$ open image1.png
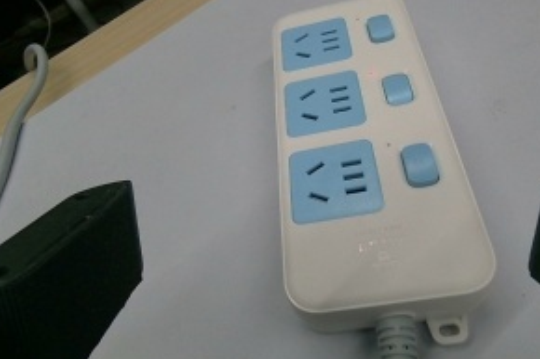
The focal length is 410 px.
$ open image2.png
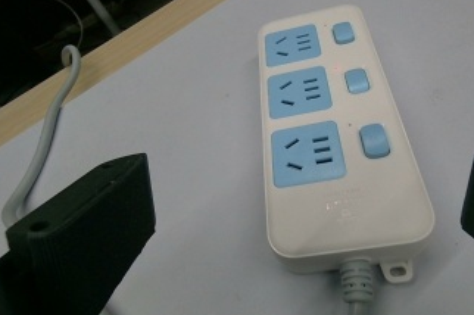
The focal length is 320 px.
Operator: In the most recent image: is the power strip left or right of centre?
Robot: Right
